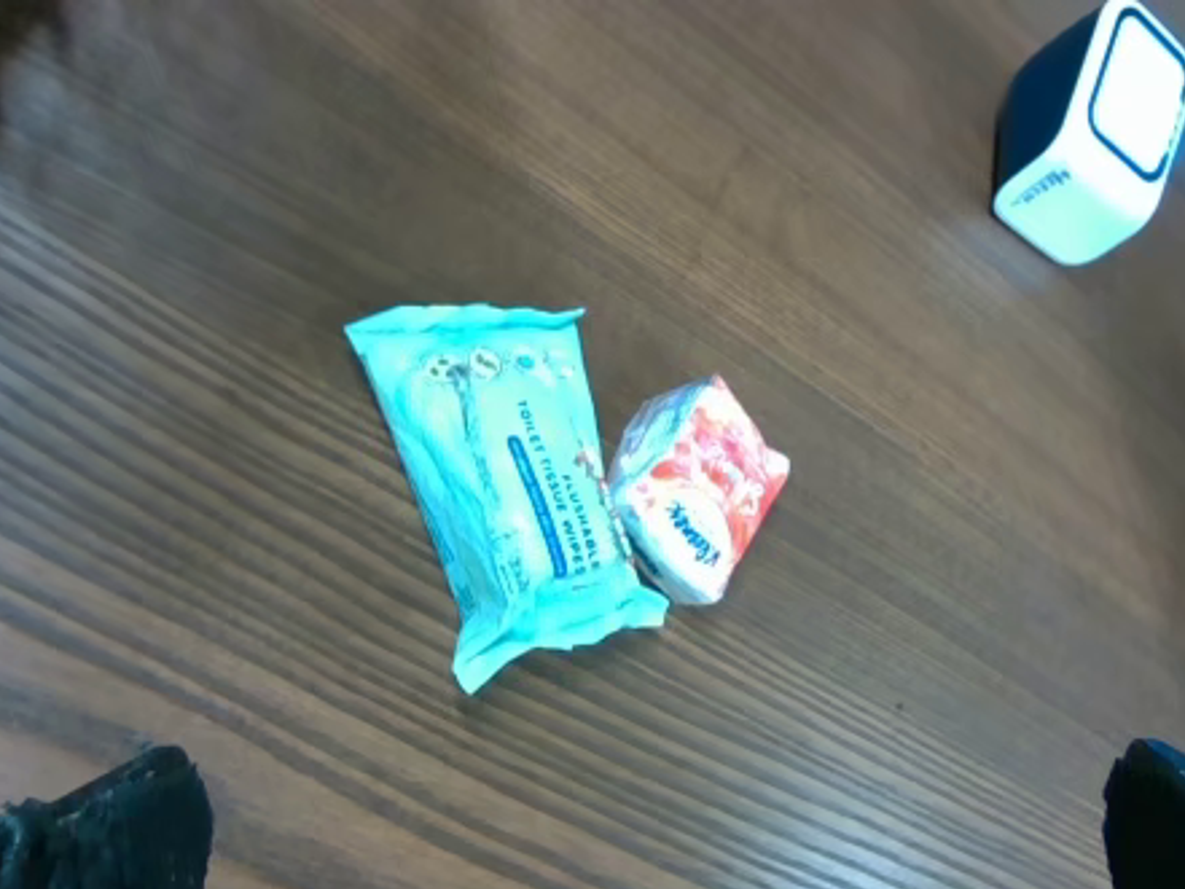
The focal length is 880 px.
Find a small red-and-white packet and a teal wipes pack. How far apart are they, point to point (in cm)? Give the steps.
Small red-and-white packet: pixel (697, 471), depth: about 31.4 cm
Teal wipes pack: pixel (476, 366), depth: about 28.5 cm
Gap in the image plane: about 8.1 cm
Depth gap = 31.4 - 28.5 = 2.9 cm
Total distance = sqrt(gap in the image plane^2 + depth gap^2) = sqrt(8.1^2 + 2.9^2) = 8.6 cm
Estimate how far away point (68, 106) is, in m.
0.27
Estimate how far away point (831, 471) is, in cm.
39.7
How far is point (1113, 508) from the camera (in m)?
0.51
